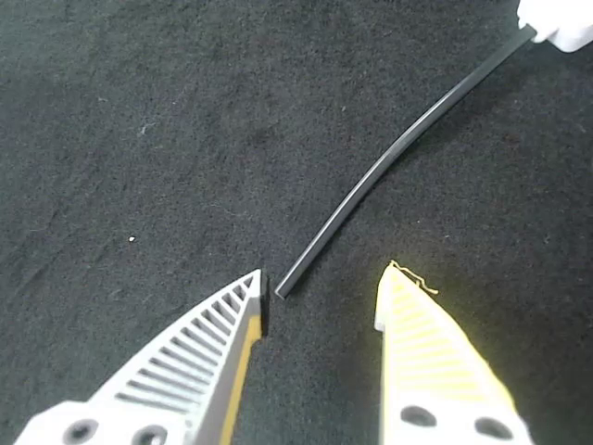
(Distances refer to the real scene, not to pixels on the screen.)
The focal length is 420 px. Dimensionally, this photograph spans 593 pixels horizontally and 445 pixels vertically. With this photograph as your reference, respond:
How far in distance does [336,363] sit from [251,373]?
3.1 centimetres

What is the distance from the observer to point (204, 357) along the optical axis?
3.60 inches

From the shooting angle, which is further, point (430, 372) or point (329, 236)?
point (329, 236)

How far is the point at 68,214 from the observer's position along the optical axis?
0.636 feet

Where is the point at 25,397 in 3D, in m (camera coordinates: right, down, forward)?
(-0.111, 0.071, 0.171)

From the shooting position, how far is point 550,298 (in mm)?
134

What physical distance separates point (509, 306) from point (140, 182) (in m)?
0.16

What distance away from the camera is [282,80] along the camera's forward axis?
0.606 feet

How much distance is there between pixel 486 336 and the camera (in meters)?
0.14

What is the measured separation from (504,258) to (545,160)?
0.123ft

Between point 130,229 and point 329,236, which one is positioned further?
point 130,229

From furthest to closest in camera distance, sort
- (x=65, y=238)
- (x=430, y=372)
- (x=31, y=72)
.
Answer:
1. (x=31, y=72)
2. (x=65, y=238)
3. (x=430, y=372)

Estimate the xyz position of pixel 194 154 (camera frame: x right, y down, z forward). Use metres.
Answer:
(-0.045, -0.030, 0.186)

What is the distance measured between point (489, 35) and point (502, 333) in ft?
0.37

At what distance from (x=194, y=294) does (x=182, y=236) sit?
2.5 cm

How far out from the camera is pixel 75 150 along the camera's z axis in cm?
20.4

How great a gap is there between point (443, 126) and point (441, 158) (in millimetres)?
13

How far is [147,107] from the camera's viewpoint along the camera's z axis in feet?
0.66

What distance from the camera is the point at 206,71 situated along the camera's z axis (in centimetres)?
19.7

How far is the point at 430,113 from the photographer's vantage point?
160 millimetres

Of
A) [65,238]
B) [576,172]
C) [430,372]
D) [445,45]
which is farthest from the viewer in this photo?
[65,238]

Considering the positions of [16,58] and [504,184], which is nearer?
[504,184]

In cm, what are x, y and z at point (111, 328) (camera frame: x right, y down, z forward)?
(-7.5, 4.3, 17.1)
